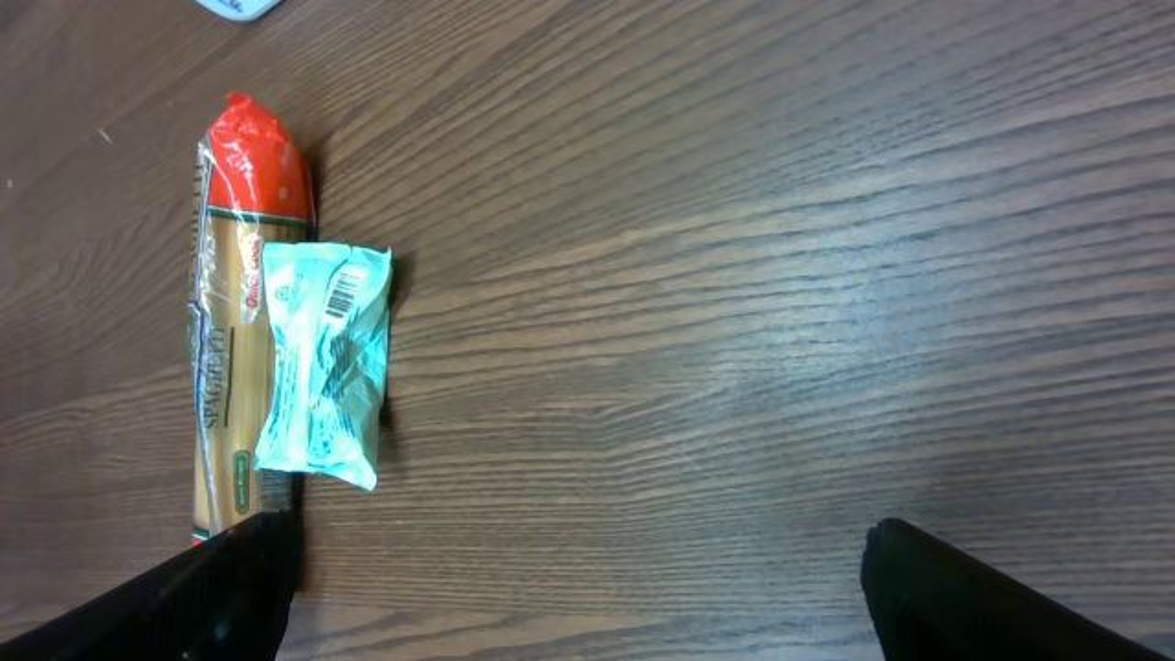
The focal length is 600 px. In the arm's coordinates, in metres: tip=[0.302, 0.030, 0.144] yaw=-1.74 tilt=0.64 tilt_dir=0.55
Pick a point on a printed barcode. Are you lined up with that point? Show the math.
Printed barcode: at (340, 302)
Where the gripper would land, going straight down: (757, 431)
Offset right in the picture ≈ -0.199 m
Offset up in the picture ≈ 0.054 m
Picture right, in the arm's axes = (cos(yaw), sin(yaw)) = (cos(-1.74), sin(-1.74)) = (-0.168, -0.986)
Picture up, in the arm's axes = (-sin(yaw), cos(yaw)) = (0.986, -0.168)
Move = offset right × picture right + offset up × picture up = -0.199 × (-0.168, -0.986) + 0.054 × (0.986, -0.168) = (0.087, 0.187) m
Target = tip + move = (0.302, 0.030) + (0.087, 0.187) = (0.389, 0.217) m
Length of the move = √(0.087² + 0.187²) = 0.206 m
Lined up (within 0.02 m)? 0.206 ≥ 0.02, so no
